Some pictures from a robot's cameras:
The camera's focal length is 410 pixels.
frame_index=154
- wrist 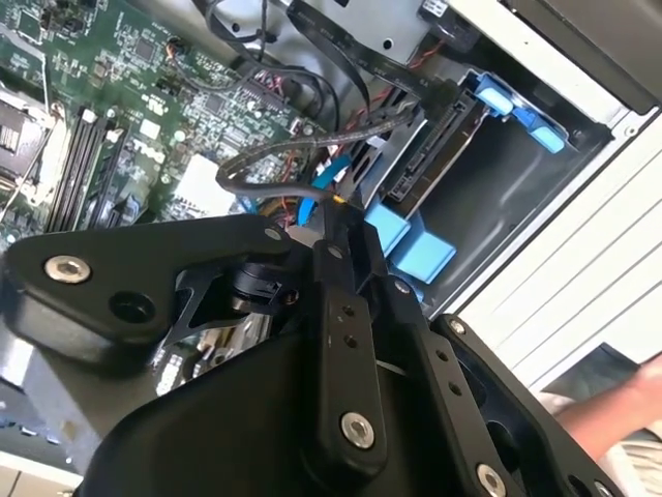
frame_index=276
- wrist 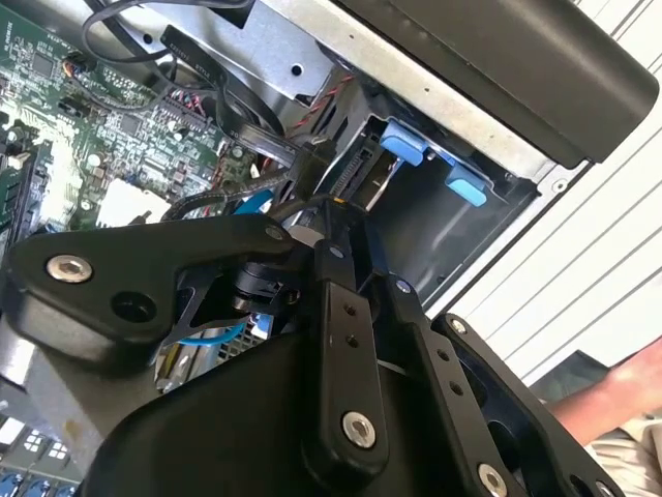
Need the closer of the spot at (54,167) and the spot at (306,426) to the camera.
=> spot at (306,426)
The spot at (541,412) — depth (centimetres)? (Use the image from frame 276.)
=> 9.8
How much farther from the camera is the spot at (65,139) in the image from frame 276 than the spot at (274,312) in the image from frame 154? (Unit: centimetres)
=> 17.1
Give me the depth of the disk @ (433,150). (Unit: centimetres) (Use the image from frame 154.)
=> 19.7
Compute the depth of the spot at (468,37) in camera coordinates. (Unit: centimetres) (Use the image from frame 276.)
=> 11.9
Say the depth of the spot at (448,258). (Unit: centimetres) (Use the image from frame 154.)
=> 22.0
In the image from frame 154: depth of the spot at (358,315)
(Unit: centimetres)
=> 9.4
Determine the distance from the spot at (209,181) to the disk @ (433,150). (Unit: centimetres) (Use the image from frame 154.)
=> 20.8
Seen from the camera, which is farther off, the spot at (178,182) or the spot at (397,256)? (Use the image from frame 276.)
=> spot at (178,182)
